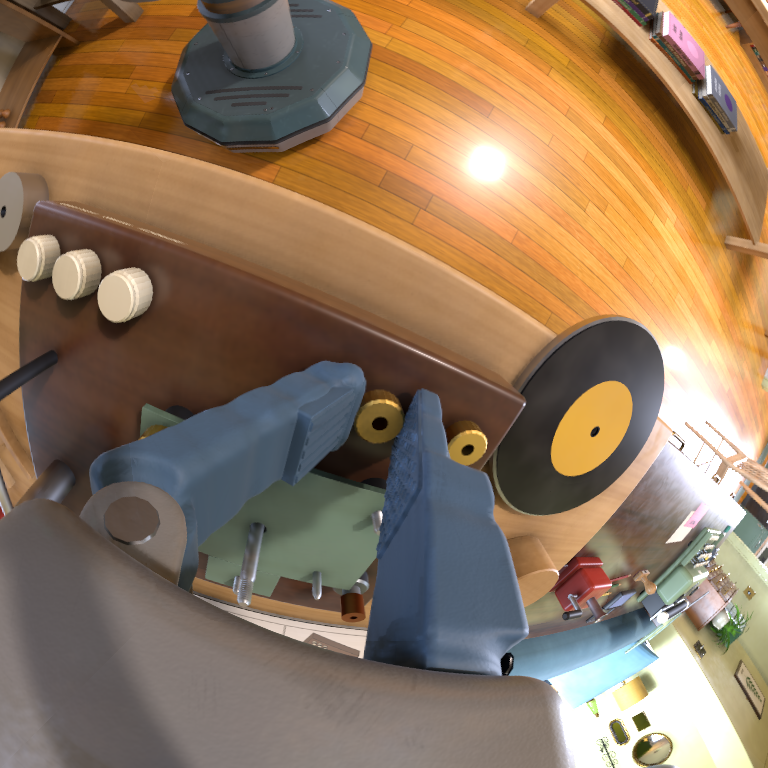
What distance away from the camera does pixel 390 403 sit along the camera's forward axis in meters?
0.128

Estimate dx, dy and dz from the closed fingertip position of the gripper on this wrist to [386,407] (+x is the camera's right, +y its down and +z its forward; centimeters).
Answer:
(-0.7, -0.6, -1.5)

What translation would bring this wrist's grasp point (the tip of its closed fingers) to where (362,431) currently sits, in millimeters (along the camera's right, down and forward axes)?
(-17, 4, -12)

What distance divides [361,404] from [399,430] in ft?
0.063

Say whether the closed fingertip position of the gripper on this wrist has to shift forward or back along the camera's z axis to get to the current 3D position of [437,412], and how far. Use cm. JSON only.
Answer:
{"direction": "back", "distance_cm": 2.4}

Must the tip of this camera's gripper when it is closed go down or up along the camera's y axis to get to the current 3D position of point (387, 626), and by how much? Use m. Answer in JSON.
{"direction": "down", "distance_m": 0.034}

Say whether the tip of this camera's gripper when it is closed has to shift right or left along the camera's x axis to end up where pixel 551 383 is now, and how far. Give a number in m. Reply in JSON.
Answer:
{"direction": "right", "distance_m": 0.098}

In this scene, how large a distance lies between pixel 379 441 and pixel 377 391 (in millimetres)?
21

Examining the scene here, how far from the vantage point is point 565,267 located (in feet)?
3.211

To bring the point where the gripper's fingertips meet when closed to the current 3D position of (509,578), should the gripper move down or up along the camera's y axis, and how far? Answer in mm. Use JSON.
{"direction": "down", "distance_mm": 22}

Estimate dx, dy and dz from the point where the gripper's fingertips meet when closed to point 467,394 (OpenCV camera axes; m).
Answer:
(0.030, -0.010, 0.005)

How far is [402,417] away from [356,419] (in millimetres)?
19

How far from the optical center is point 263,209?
0.451 ft

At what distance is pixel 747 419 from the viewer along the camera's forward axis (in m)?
1.747

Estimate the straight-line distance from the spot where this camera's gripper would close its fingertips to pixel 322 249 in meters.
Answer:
0.090

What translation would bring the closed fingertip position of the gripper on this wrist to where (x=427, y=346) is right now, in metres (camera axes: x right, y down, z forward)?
(0.011, -0.032, 0.004)

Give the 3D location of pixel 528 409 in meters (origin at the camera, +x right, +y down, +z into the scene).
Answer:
(0.093, 0.016, 0.196)

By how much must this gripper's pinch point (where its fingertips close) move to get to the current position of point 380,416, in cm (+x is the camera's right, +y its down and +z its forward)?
(-1.0, -0.2, -1.4)

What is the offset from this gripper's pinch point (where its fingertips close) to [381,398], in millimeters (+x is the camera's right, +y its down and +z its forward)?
(-9, -9, -15)

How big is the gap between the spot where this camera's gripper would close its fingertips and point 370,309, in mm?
60
